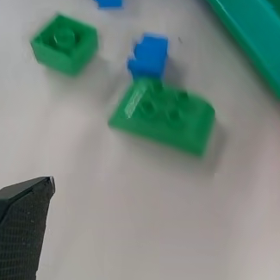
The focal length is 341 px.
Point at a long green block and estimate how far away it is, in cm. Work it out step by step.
Location: (163, 114)
Opposite edges: (121, 99), (211, 129)
Apparent size = √((211 - 121)² + (129 - 99)²) = 95 px
Actual size ≈ 5.9 cm
Distance from the camera = focal length × actual size / apparent size = 341 × 5.9 / 95 = 21.2 cm
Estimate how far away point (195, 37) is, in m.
0.26
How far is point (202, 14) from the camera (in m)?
0.27
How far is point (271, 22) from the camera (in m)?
0.20
